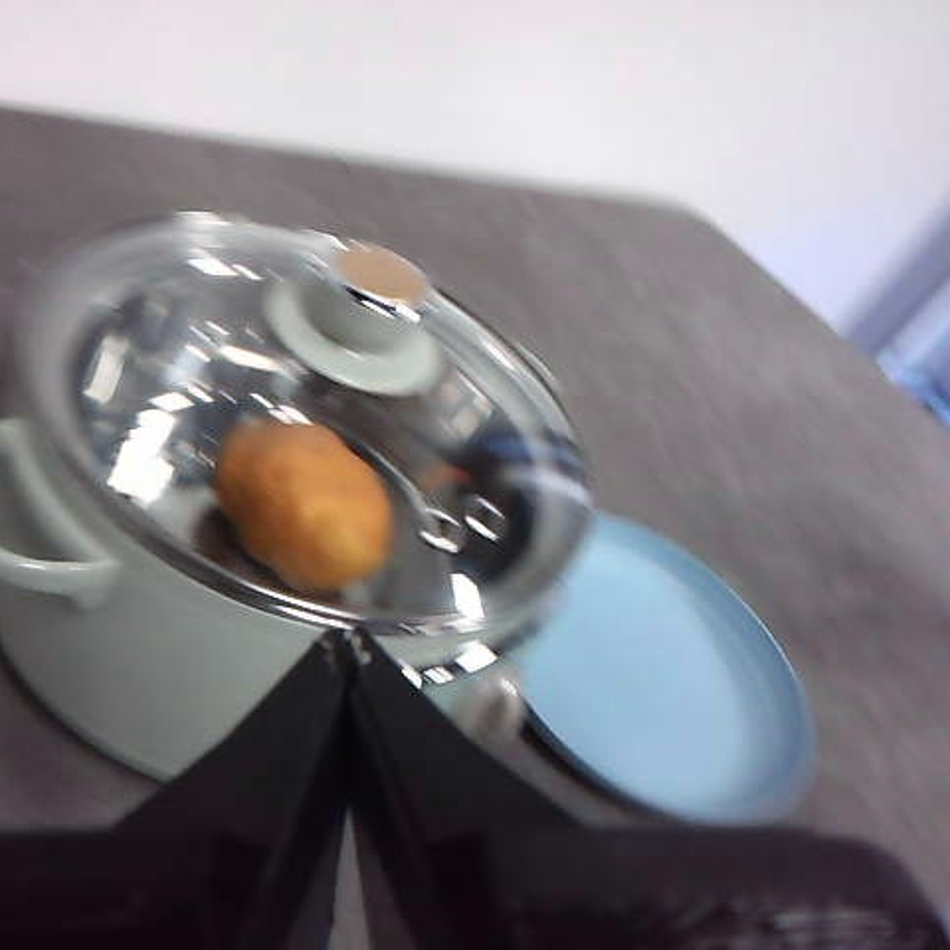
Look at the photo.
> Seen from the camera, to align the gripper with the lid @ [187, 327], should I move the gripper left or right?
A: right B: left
B
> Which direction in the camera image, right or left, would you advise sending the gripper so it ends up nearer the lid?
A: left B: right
A
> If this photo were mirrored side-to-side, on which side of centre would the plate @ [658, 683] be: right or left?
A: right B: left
B
